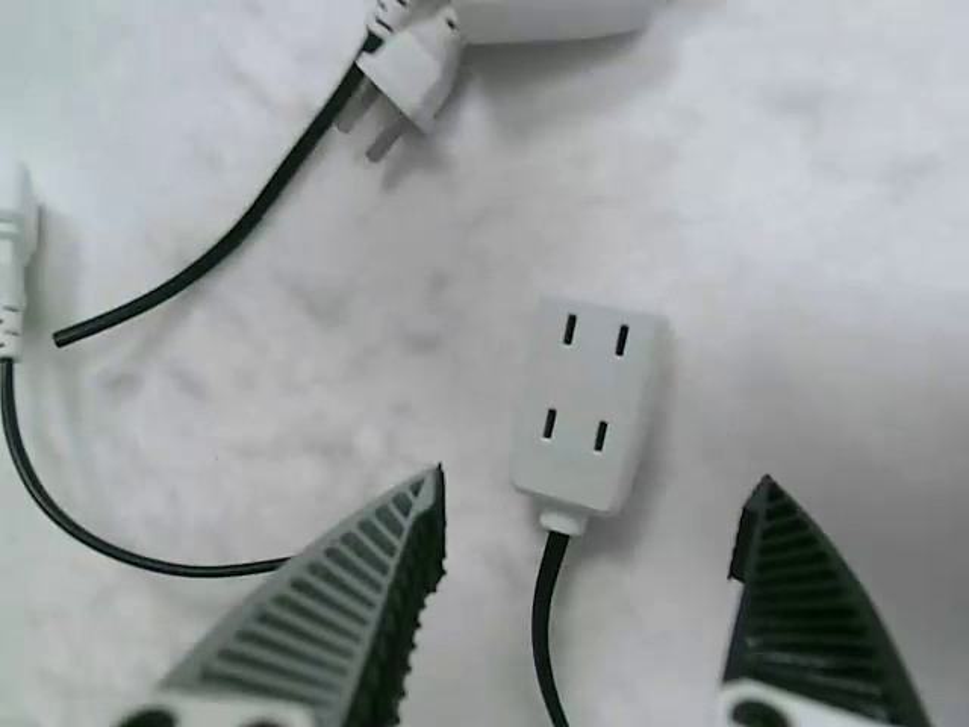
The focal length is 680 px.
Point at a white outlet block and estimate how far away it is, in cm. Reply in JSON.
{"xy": [588, 403], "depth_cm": 16.0}
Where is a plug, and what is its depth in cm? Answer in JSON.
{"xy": [409, 74], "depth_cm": 17.7}
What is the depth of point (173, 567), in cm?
18.8
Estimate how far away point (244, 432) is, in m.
0.202
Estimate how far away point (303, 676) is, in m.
0.081
